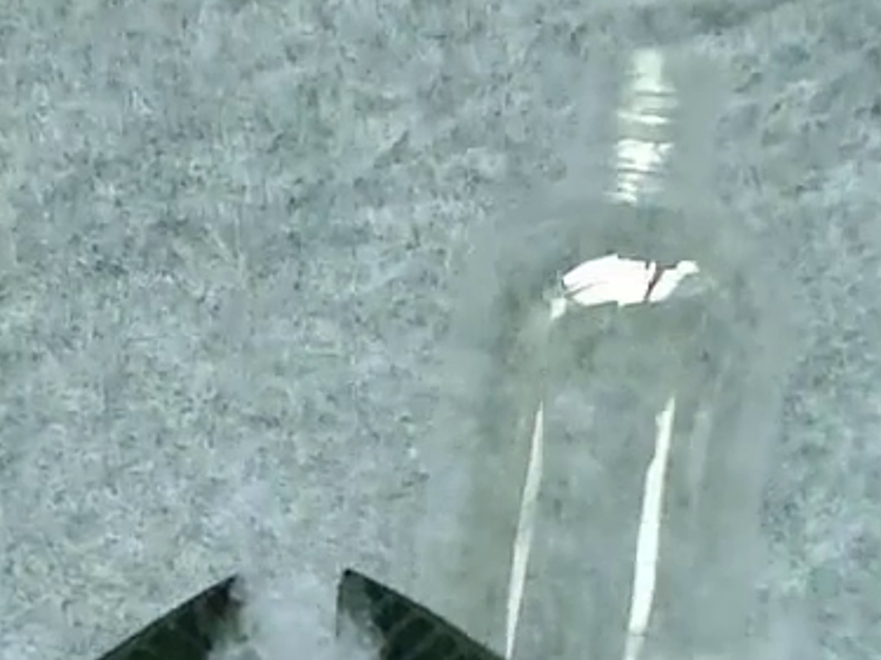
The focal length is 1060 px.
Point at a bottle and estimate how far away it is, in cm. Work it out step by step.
Pixel: (612, 402)
Edges: (441, 431), (772, 439)
Apparent span = √((772 − 441)² + (439 − 431)²) = 331 px
Actual span ≈ 4.8 cm
Distance from the camera = focal length × actual span ÷ apparent span = 1060 × 4.8 ÷ 331 = 15.4 cm
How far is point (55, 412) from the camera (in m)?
0.173
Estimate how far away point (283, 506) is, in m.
0.168
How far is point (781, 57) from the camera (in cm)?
14.9
